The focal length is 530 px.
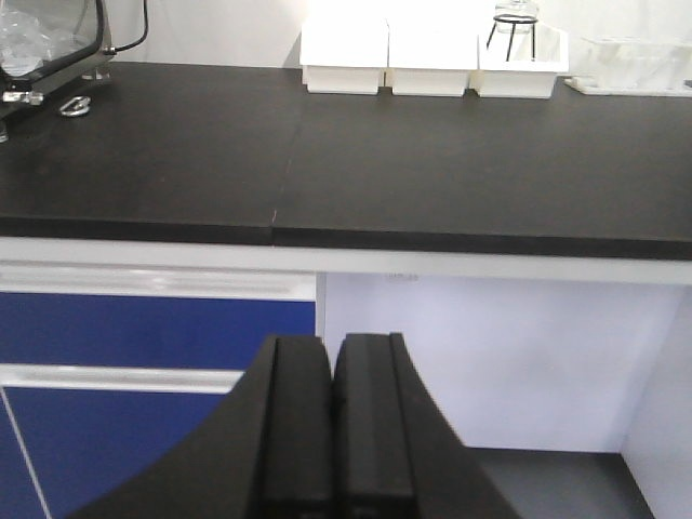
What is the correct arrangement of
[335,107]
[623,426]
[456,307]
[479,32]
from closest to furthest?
[335,107] → [479,32] → [456,307] → [623,426]

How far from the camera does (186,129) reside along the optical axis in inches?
30.01

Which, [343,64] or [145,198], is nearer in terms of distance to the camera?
[145,198]

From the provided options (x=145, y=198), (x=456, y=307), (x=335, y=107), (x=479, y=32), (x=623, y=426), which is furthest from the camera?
(x=623, y=426)

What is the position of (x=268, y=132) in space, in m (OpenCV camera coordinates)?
(-0.088, -0.147, 0.761)

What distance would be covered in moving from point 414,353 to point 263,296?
57.3 centimetres

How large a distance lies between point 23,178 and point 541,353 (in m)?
0.93

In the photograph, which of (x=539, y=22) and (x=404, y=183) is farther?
(x=539, y=22)

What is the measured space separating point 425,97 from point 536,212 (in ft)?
1.52

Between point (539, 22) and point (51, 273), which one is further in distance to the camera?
point (539, 22)

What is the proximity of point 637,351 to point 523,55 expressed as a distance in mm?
612

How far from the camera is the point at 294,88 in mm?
997

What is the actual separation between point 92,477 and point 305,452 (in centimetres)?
76.6

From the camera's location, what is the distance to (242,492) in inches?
2.70

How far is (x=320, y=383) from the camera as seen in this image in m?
0.10

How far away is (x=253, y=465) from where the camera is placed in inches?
2.95

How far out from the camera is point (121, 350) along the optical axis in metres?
0.62

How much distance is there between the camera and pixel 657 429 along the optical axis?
103.9 cm

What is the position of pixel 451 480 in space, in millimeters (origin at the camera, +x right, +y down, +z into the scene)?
(17, 34, 73)

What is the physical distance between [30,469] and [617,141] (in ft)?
3.04

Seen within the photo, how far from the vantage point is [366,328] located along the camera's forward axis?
1044mm

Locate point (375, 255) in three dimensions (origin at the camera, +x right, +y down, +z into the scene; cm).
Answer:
(4.5, 2.0, 52.4)

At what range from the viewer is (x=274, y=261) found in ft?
1.76
